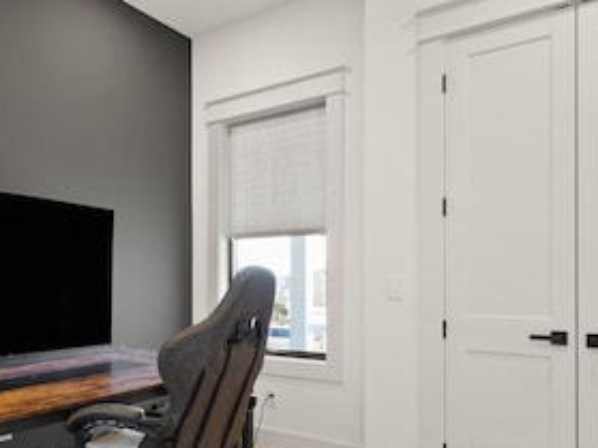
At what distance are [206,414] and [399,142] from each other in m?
2.03

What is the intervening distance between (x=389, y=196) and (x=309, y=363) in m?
1.25

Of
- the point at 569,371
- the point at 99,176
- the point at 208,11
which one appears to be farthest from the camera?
the point at 208,11

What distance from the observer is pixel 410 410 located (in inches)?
120

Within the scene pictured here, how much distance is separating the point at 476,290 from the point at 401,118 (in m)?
1.00

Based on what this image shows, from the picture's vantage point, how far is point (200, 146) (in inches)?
168

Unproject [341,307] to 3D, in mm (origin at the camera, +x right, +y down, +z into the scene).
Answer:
(235, 563, 3656)

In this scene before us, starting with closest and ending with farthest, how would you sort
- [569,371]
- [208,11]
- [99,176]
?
[569,371], [99,176], [208,11]

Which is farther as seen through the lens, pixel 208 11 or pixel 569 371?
pixel 208 11

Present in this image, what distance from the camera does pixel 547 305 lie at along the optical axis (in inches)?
112

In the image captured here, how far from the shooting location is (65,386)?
1.97 metres

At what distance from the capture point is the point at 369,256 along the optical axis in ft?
10.7

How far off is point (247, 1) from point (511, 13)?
1.72m

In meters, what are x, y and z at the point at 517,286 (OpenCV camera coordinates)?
(1.01, 0.33, 2.92)

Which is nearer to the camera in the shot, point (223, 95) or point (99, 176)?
point (99, 176)

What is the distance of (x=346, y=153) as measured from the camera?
3721 mm

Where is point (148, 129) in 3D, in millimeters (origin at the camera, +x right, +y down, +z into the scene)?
(-1109, -668, 3854)

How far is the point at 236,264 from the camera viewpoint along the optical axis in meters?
4.24

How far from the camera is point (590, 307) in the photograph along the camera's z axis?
2776 mm

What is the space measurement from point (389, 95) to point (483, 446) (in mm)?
1917

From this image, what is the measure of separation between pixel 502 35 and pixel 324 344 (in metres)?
2.03

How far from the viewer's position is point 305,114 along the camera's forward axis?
4011mm
